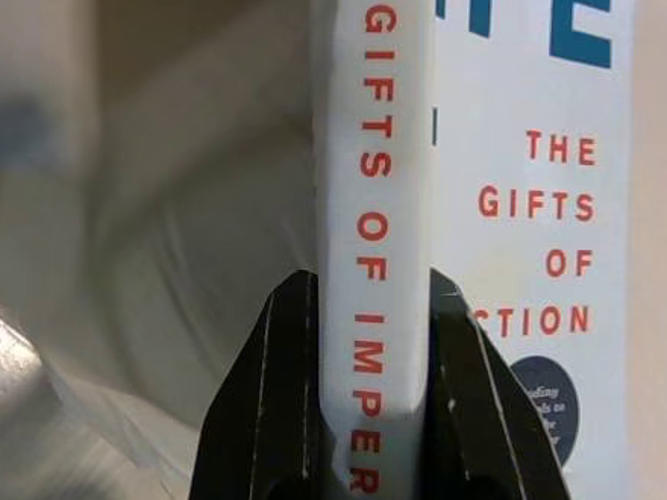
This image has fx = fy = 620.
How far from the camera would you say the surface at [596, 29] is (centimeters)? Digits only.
14.9
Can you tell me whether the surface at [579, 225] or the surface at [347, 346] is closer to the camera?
surface at [347, 346]
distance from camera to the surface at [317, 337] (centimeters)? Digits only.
7.8
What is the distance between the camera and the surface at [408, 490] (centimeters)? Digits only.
7.2
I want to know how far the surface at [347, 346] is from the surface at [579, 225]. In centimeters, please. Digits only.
9.7
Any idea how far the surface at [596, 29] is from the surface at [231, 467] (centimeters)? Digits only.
13.6
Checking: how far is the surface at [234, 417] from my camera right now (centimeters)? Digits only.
6.8
